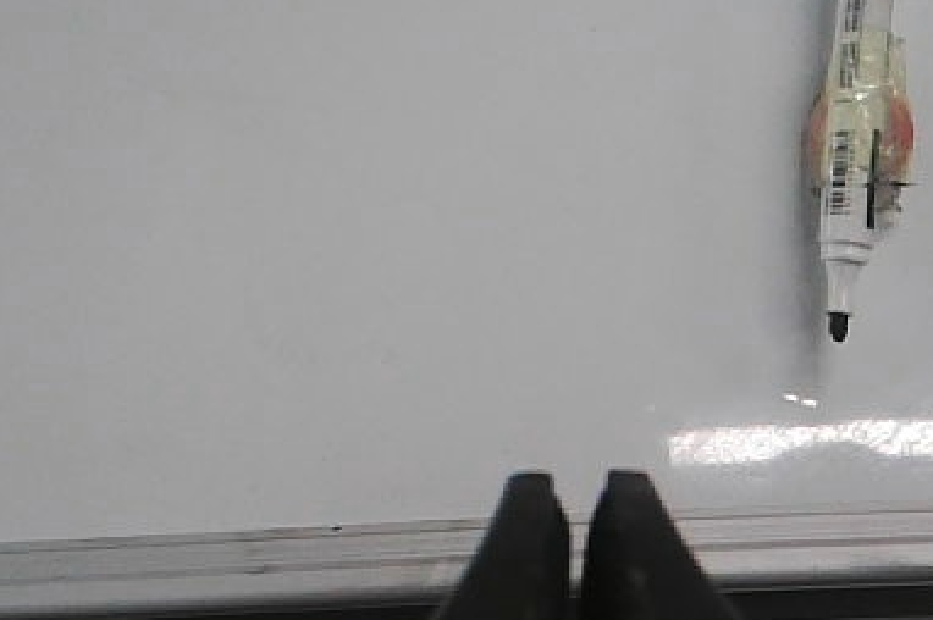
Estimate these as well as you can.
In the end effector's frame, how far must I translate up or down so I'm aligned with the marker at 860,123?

The gripper should go 2.1 centimetres down.

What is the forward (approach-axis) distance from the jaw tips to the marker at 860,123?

Estimated 22.3 centimetres.

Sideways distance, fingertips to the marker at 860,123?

Should be 8.2 centimetres to the right.

